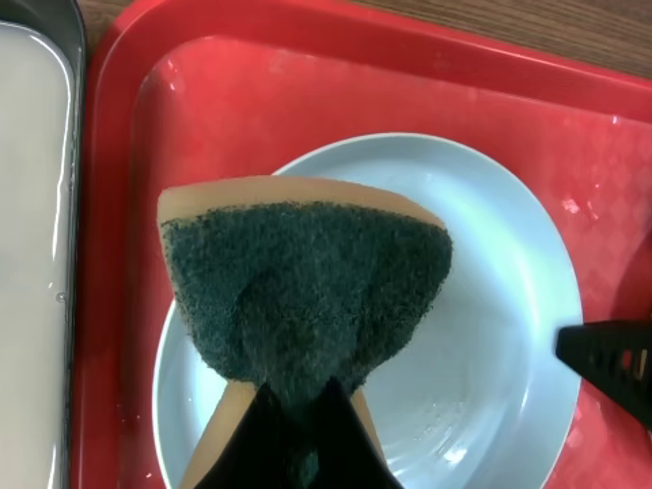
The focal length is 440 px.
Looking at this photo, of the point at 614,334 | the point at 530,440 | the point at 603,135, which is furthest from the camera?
the point at 603,135

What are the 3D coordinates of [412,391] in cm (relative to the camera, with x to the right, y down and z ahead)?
(3.8, 6.5, 19.6)

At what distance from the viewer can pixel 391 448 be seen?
19.4cm

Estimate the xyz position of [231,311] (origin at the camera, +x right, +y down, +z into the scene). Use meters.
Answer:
(-0.018, 0.013, 0.084)

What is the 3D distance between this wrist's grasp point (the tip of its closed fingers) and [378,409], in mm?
107

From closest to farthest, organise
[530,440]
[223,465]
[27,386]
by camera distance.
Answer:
[223,465] → [27,386] → [530,440]

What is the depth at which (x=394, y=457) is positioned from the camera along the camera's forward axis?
0.640 ft

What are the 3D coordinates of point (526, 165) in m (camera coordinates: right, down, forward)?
(0.095, -0.038, 0.215)

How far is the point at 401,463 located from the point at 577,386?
91 millimetres

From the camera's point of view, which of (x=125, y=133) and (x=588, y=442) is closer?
(x=125, y=133)

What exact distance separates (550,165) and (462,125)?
0.055 m

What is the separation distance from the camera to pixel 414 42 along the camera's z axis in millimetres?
177

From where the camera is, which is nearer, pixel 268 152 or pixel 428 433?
pixel 268 152

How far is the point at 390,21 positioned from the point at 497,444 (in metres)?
0.194

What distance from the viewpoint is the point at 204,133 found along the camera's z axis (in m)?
0.159

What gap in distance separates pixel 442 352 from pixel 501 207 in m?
0.070

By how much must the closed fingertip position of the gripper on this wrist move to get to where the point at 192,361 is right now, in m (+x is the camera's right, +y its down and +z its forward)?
(-0.044, 0.009, 0.064)

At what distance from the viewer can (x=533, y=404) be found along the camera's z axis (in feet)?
0.703

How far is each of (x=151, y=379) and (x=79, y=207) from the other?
0.066 metres

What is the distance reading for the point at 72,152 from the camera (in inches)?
5.49

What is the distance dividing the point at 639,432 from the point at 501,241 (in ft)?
0.513

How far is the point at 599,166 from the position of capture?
233 millimetres

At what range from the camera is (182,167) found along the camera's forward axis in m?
0.157

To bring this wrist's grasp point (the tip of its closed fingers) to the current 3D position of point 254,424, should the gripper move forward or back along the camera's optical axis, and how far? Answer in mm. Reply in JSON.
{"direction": "back", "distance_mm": 23}

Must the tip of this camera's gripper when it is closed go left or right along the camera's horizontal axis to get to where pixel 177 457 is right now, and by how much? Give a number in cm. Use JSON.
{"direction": "left", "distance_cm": 4.6}

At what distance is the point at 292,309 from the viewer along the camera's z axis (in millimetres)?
85

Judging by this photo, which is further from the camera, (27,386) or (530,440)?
(530,440)
